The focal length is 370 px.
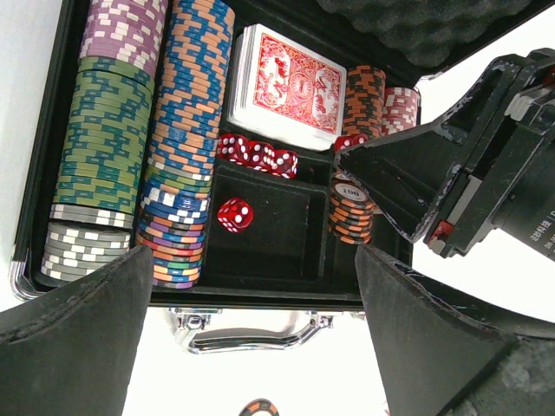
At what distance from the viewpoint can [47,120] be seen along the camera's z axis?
0.573 ft

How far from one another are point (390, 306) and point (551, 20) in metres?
0.725

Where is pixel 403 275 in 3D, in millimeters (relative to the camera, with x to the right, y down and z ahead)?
(37, 20, 110)

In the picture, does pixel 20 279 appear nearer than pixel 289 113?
Yes

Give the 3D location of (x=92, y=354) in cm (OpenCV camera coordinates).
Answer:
(-4.8, 3.8, 9.3)

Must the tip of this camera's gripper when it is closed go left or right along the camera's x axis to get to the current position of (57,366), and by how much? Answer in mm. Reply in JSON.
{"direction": "left", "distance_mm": 38}

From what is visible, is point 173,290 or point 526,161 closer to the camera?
point 526,161

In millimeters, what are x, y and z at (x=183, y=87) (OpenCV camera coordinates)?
(-53, -68, 208)

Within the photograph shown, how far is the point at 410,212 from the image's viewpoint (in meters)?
0.220

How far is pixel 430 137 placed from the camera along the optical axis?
202 millimetres

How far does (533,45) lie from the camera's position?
0.597 metres

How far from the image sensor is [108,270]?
11.1 centimetres

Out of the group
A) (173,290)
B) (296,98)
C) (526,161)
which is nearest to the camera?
(526,161)

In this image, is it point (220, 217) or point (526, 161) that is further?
point (220, 217)

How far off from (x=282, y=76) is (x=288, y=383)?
234mm

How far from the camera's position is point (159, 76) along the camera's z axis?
21.5cm

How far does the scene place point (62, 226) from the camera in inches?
6.73

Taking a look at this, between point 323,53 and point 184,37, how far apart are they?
11.8 cm

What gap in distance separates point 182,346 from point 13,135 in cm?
15.9

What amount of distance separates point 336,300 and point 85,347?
215 mm

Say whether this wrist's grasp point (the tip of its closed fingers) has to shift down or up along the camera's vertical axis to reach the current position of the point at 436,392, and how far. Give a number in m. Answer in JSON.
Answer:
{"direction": "down", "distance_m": 0.024}

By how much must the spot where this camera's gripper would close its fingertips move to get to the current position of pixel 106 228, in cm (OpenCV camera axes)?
(-7.7, -0.8, 3.3)

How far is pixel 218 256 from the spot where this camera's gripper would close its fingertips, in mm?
112

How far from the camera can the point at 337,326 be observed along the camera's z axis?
0.328 m

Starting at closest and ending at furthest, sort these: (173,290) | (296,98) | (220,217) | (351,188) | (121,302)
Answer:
(121,302) → (173,290) → (220,217) → (296,98) → (351,188)

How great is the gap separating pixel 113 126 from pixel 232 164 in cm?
8.5

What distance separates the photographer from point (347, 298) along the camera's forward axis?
28.0cm
